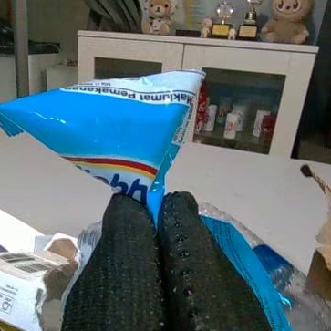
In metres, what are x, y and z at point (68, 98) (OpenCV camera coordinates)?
(-0.027, -0.018, 0.099)

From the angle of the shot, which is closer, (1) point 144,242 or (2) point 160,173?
(1) point 144,242

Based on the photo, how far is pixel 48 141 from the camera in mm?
99

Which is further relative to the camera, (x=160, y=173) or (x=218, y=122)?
(x=218, y=122)

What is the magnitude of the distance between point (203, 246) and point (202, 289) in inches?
0.51

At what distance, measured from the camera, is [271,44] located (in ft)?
3.617

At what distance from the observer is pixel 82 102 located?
100 millimetres

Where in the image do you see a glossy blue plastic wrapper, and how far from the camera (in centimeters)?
(108,129), 9.9 centimeters

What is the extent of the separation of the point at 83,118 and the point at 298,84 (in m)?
1.119

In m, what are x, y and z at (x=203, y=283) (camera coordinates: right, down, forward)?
(0.006, 0.020, 0.063)

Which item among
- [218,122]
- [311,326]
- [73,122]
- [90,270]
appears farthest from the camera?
[218,122]

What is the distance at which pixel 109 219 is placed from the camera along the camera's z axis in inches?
3.60

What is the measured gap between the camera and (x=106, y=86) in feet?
0.344

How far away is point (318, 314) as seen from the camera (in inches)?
8.52

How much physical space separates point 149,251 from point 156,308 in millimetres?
15

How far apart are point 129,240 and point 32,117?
4.6 cm

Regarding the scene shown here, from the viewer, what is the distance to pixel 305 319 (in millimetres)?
216

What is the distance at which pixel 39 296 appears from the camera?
0.569 ft
